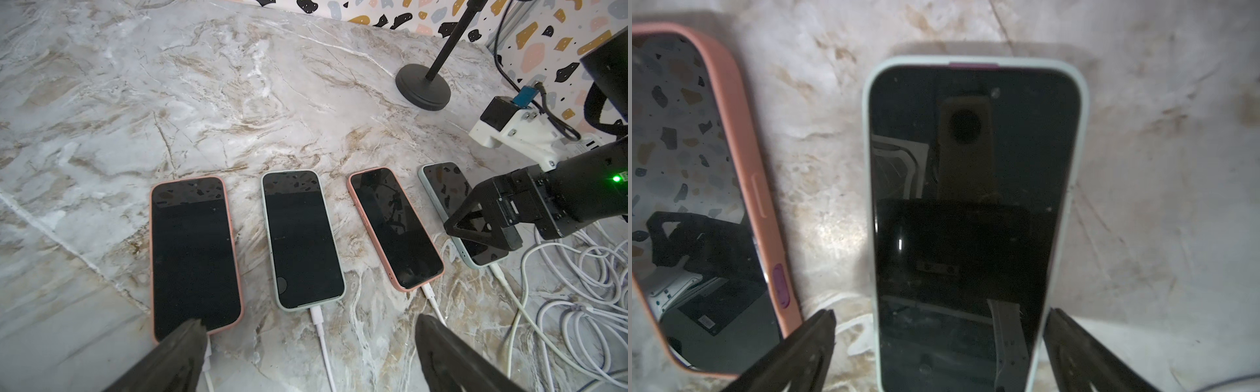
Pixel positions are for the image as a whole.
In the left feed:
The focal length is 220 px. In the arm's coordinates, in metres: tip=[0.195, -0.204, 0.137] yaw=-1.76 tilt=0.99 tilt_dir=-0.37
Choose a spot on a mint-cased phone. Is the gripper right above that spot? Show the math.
Mint-cased phone: pixel (301, 238)
Going straight down, the gripper lands at: (274, 330)
Gap right in the picture ≈ 0.023 m
Gap up in the picture ≈ 0.082 m
Picture right, in the arm's axes = (cos(yaw), sin(yaw)) = (cos(-1.76), sin(-1.76)) = (-0.188, -0.982)
Picture up, in the arm's axes = (-sin(yaw), cos(yaw)) = (0.982, -0.188)
Move = gap right × picture right + gap up × picture up = 0.023 × (-0.188, -0.982) + 0.082 × (0.982, -0.188) = (0.076, -0.038) m
New position = tip + move = (0.195, -0.204) + (0.076, -0.038) = (0.271, -0.242) m
Length of the move = √(0.076² + (-0.038)²) = 0.085 m
Lined up (within 0.02 m)? 0.085 ≥ 0.02, so no
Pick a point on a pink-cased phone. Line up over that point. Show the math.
Pink-cased phone: pixel (194, 255)
Going straight down, the gripper lands at: (274, 330)
Gap right in the picture ≈ -0.080 m
Gap up in the picture ≈ 0.058 m
Picture right, in the arm's axes = (cos(yaw), sin(yaw)) = (cos(-1.76), sin(-1.76)) = (-0.188, -0.982)
Picture up, in the arm's axes = (-sin(yaw), cos(yaw)) = (0.982, -0.188)
Move = gap right × picture right + gap up × picture up = -0.080 × (-0.188, -0.982) + 0.058 × (0.982, -0.188) = (0.072, 0.068) m
New position = tip + move = (0.195, -0.204) + (0.072, 0.068) = (0.267, -0.136) m
Length of the move = √(0.072² + 0.068²) = 0.099 m
Already lined up (within 0.02 m)? 0.099 ≥ 0.02, so no
